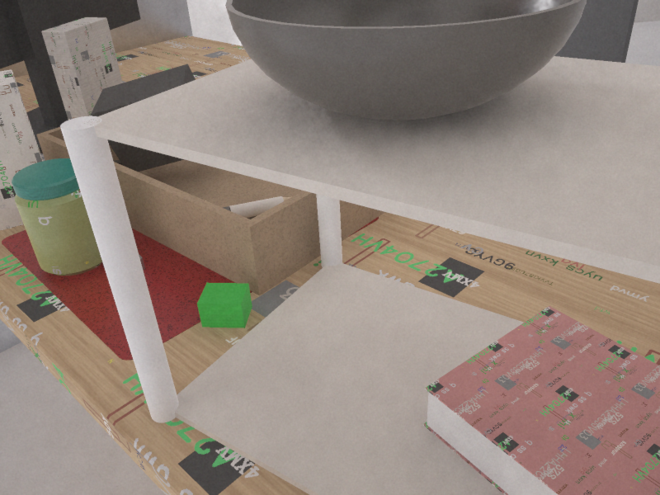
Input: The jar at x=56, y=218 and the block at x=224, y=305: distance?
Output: Approx. 0.20 meters
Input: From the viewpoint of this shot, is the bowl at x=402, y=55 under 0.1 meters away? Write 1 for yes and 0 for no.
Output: 0
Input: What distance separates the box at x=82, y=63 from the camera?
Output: Approx. 0.81 meters
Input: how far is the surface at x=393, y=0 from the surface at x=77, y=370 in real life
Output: Approx. 0.37 meters
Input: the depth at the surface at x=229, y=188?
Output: Approx. 0.74 meters
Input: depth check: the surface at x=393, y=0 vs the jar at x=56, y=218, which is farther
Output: The jar at x=56, y=218
